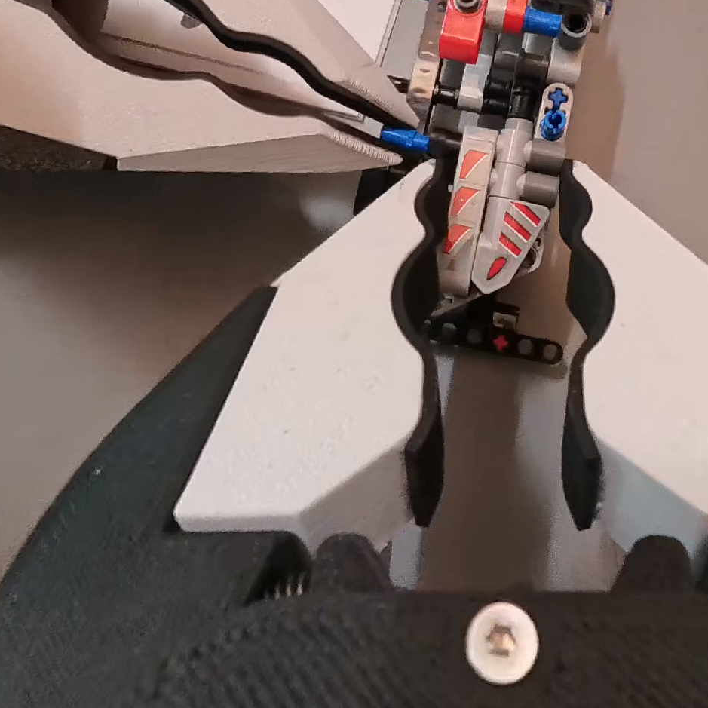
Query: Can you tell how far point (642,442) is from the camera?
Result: Somewhere near 6.8 cm.
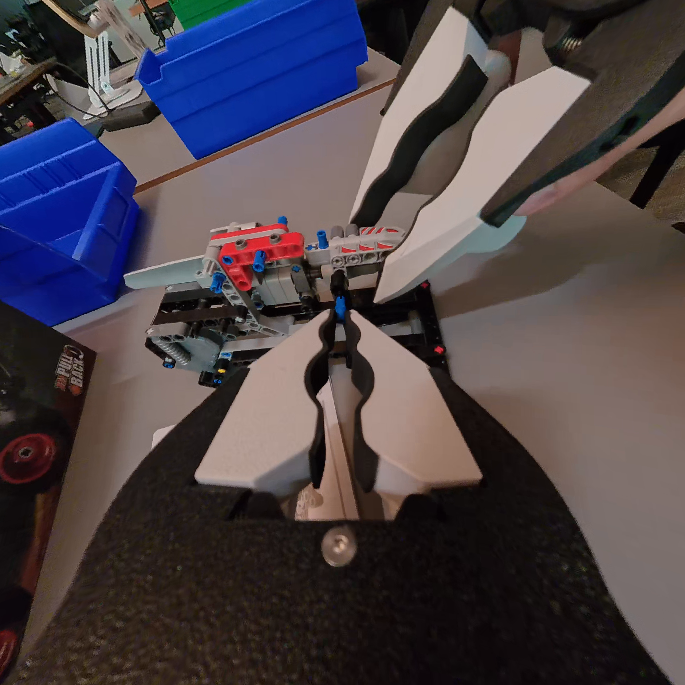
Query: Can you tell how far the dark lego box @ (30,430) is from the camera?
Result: Somewhere near 18.9 cm.
